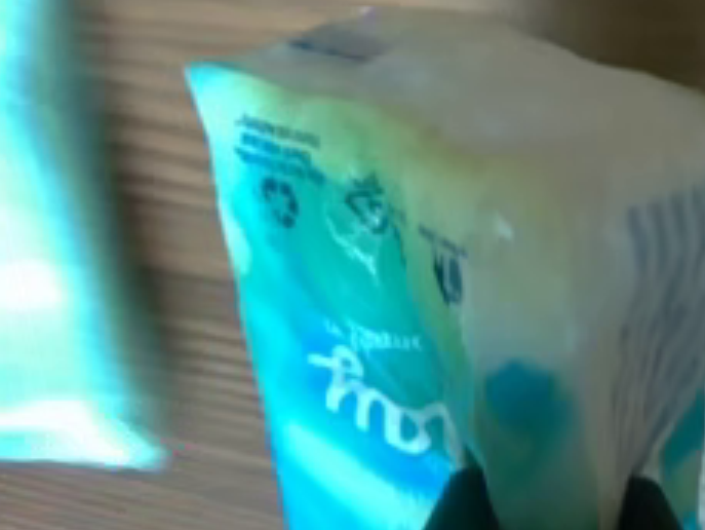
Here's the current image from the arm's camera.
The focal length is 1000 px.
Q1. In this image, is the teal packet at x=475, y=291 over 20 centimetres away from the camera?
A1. nope

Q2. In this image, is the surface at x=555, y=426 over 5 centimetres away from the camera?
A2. yep

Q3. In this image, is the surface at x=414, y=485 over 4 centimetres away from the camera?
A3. yep

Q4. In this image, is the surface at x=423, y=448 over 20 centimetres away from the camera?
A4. nope

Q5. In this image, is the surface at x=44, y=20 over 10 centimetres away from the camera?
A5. yep

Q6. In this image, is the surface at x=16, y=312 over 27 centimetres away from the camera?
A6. nope

